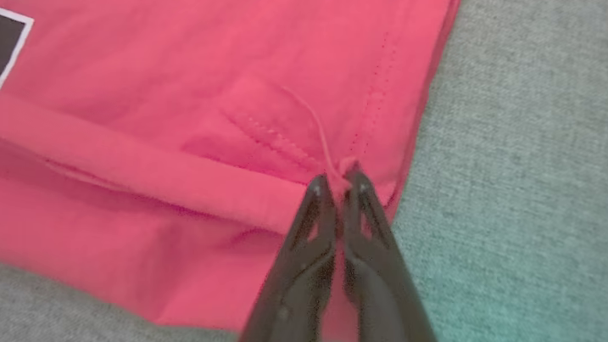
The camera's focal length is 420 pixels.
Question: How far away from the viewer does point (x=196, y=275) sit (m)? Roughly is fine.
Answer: 0.12

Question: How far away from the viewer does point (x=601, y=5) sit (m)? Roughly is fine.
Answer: 0.13

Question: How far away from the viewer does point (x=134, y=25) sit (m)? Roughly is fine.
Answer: 0.15

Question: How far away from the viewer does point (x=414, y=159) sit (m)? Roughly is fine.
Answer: 0.13

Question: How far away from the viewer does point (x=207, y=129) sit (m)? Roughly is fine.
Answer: 0.13

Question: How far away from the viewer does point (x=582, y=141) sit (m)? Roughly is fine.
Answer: 0.12

